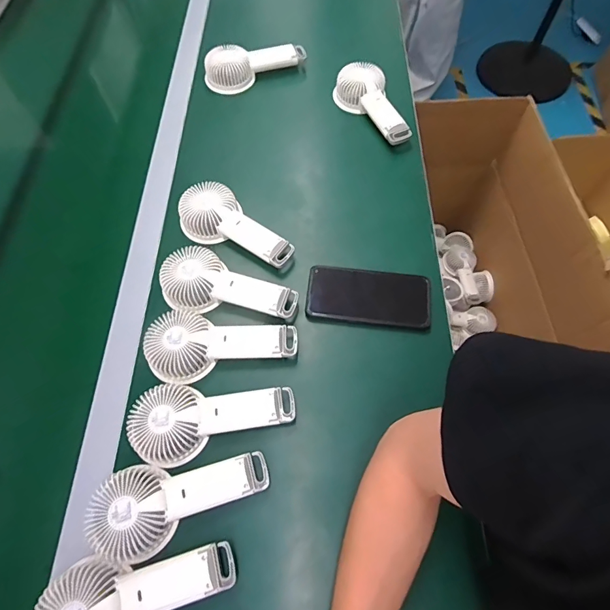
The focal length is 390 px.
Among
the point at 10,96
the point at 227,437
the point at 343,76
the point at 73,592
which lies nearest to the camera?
the point at 73,592

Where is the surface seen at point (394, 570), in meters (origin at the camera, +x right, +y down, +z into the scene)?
(0.077, 0.228, 0.334)

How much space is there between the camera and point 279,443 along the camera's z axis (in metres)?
0.49

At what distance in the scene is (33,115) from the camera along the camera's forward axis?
3.100ft

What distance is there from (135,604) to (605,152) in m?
1.43

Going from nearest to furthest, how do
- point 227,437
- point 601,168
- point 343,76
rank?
1. point 227,437
2. point 343,76
3. point 601,168

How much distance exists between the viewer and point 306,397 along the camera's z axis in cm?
50.4

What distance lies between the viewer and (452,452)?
27.7cm

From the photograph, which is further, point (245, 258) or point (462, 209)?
point (462, 209)

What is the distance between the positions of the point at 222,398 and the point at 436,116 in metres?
0.92

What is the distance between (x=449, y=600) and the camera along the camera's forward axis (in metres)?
0.37

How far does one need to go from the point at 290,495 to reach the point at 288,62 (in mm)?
710

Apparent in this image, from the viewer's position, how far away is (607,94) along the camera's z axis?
1754mm

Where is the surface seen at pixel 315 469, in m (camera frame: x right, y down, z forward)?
(0.013, 0.211, 0.498)

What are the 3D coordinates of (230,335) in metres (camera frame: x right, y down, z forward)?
(-0.089, 0.036, 0.464)

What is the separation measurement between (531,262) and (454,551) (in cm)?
71.4

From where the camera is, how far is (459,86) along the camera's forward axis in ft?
6.35

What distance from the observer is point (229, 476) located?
1.319ft

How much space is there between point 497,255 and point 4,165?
3.854 ft

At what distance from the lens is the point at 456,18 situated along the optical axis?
4.472 feet

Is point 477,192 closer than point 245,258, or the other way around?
point 245,258

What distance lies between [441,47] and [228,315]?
4.949 ft

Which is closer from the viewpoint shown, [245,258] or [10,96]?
[245,258]
